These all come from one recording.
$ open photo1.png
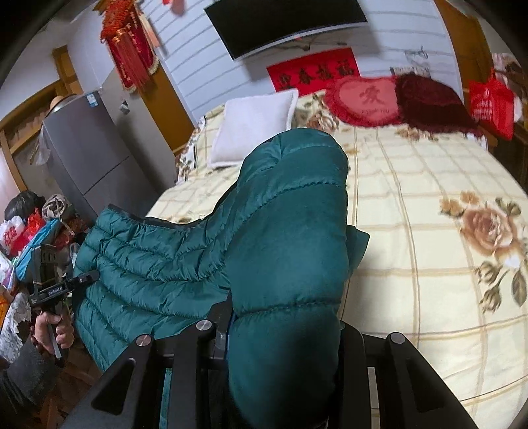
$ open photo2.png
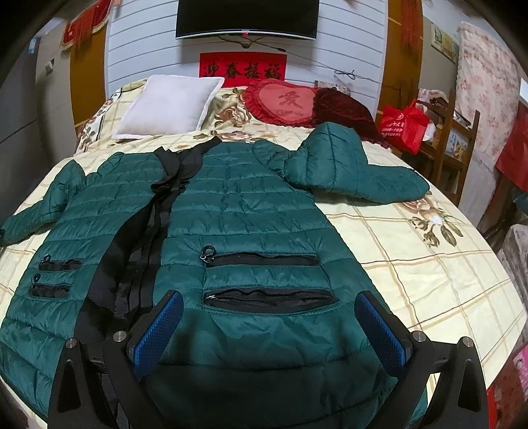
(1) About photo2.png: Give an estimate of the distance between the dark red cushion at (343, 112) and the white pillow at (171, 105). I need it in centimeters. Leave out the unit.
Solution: 92.3
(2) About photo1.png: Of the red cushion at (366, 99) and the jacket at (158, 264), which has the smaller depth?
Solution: jacket
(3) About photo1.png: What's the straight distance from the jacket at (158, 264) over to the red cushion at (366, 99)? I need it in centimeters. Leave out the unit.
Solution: 106.3
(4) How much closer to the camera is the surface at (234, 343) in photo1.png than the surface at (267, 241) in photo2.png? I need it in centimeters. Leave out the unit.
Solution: 15.0
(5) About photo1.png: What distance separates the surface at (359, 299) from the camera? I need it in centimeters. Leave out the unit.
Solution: 24.6
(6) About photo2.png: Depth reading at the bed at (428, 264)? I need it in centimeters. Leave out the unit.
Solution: 23.3
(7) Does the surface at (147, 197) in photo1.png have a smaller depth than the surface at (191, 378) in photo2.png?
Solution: no
